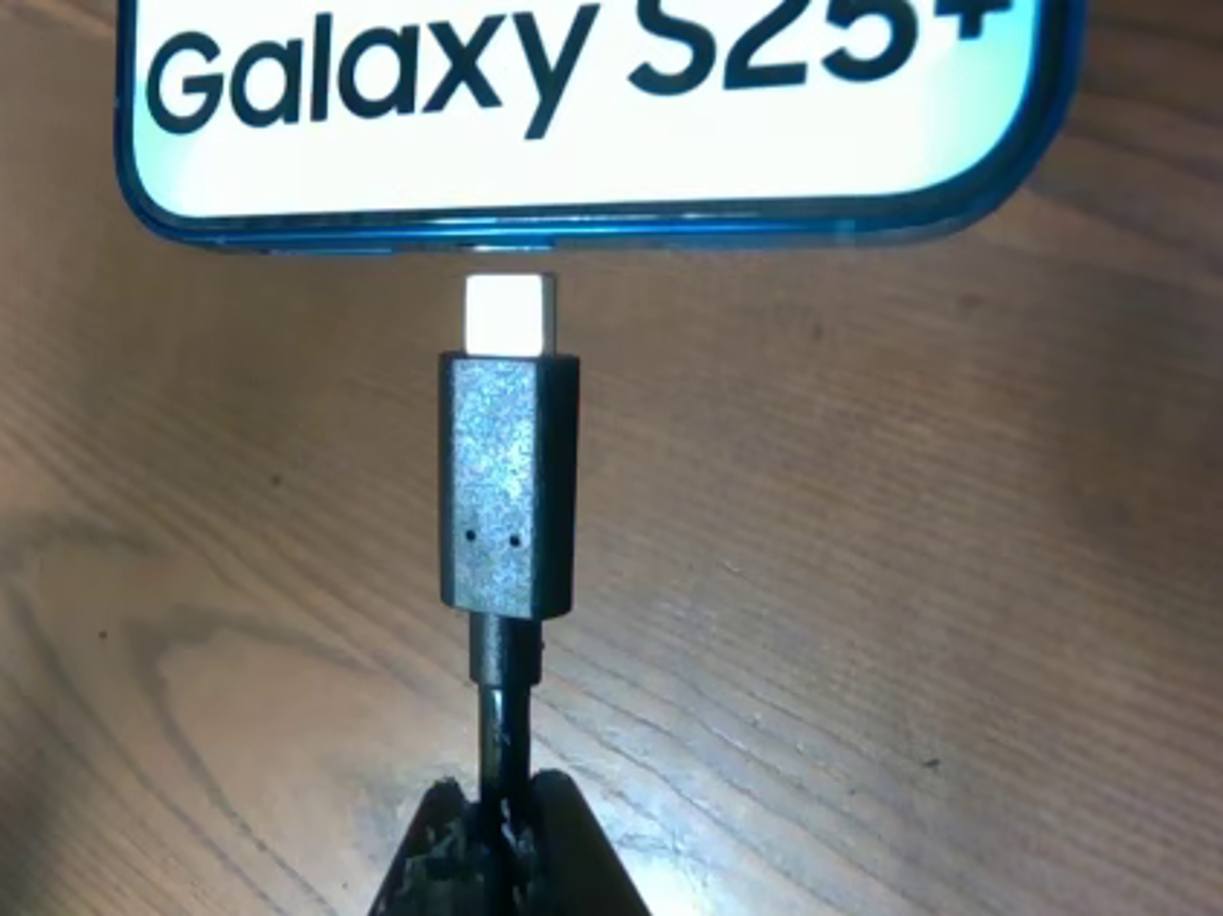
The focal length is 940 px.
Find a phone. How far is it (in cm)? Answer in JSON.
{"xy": [346, 126], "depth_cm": 7.9}
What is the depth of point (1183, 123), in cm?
22.8
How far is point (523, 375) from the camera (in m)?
0.081
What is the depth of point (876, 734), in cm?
24.1
